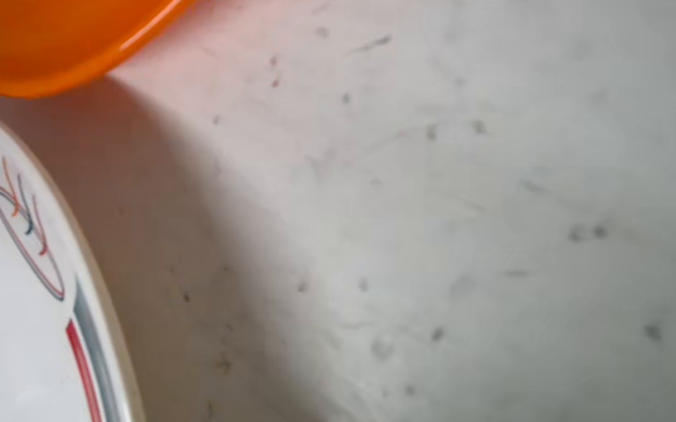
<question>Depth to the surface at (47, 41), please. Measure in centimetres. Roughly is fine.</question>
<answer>I'd say 11 cm.</answer>
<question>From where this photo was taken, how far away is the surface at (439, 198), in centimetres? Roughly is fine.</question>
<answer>It's 9 cm away.</answer>
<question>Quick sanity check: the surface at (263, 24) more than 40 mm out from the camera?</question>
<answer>yes</answer>
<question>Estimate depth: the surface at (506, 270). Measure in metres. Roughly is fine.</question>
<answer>0.09 m or so.</answer>
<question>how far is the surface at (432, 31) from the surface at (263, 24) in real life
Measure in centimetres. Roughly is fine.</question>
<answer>My estimate is 3 cm.</answer>
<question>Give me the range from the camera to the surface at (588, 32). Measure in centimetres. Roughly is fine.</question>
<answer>9 cm or so.</answer>
